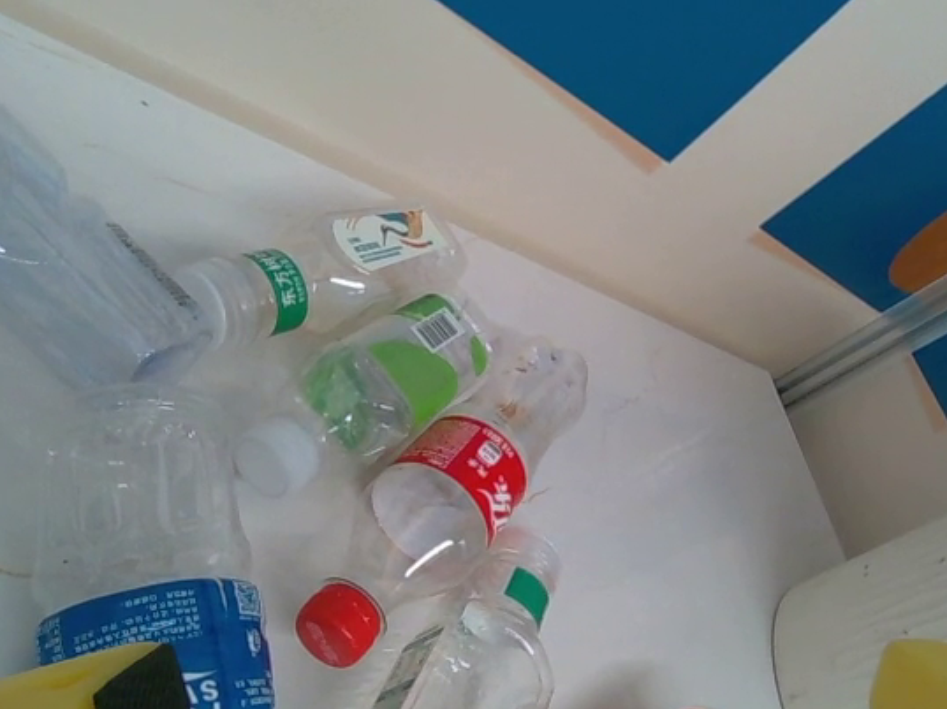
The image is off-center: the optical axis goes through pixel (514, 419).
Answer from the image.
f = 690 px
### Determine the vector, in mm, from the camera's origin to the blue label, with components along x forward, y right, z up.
(211, -93, -61)

